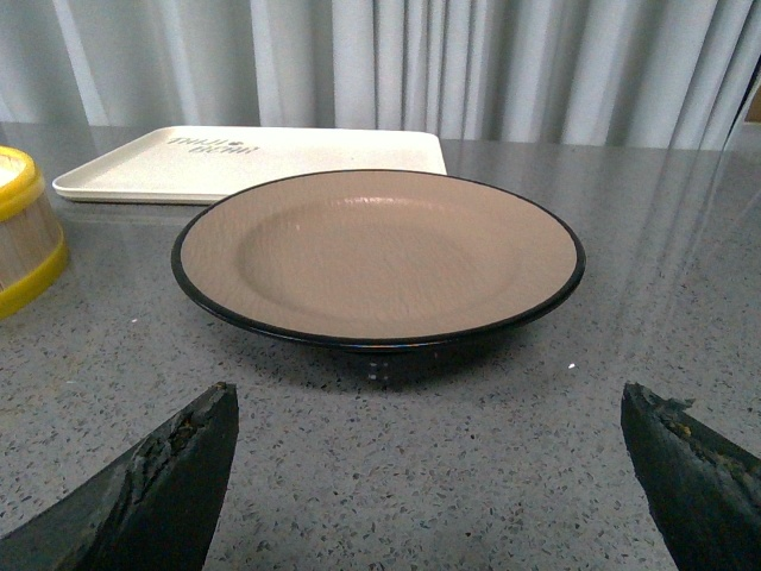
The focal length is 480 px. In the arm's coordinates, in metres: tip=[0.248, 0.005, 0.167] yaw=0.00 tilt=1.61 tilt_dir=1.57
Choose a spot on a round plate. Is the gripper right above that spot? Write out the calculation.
Round plate: pixel (381, 250)
Where the gripper would land: below the image
Offset right in the image ≈ -0.010 m
Offset up in the image ≈ 0.210 m
Image right, in the arm's axes = (cos(yaw), sin(yaw)) = (cos(0.00), sin(0.00)) = (1.000, 0.000)
Image up, in the arm's axes = (-sin(yaw), cos(yaw)) = (0.000, 1.000)
Move = offset right × image right + offset up × image up = -0.010 × (1.000, 0.000) + 0.210 × (0.000, 1.000) = (-0.010, 0.210) m
New position = tip + move = (0.248, 0.005) + (-0.010, 0.210) = (0.238, 0.215) m
Length of the move = √((-0.010)² + 0.210²) = 0.210 m
Lined up (within 0.02 m)? 0.210 ≥ 0.02, so no
